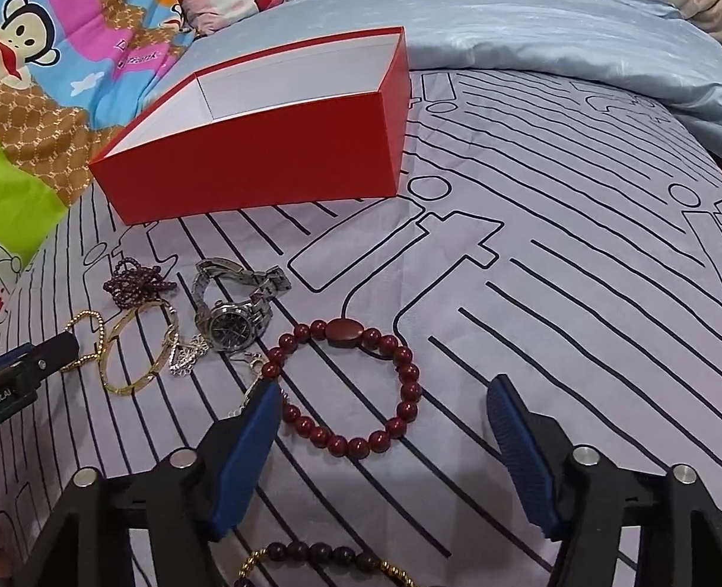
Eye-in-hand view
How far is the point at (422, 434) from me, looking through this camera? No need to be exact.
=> The point at (422, 434) sits 13 centimeters from the camera.
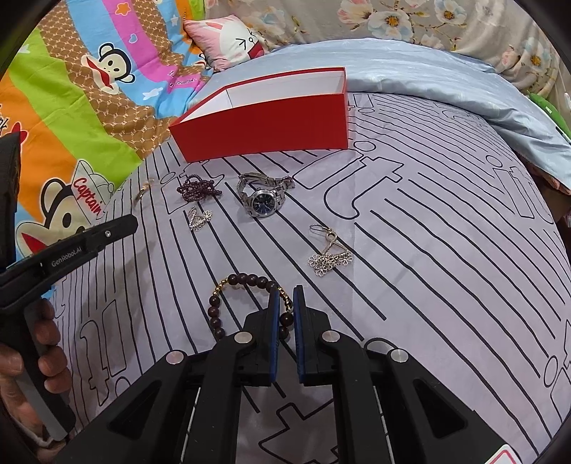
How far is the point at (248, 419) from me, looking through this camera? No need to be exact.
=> The point at (248, 419) sits 9 centimeters from the camera.
